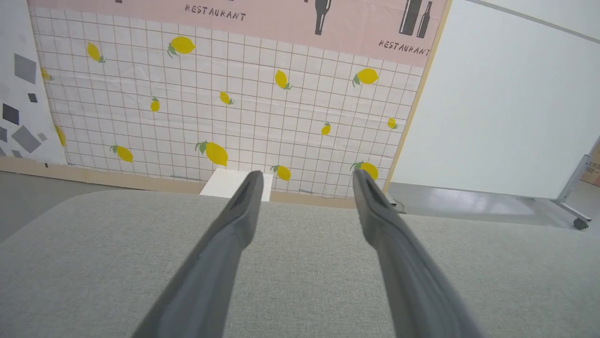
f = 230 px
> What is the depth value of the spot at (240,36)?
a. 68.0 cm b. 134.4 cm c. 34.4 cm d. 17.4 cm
a. 68.0 cm
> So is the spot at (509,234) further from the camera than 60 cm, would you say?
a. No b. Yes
a. No
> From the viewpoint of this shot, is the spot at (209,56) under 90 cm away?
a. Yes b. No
a. Yes
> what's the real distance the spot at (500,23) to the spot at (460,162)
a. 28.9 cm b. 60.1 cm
b. 60.1 cm
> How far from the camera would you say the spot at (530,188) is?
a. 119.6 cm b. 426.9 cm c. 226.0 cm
a. 119.6 cm
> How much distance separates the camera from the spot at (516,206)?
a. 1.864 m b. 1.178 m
b. 1.178 m
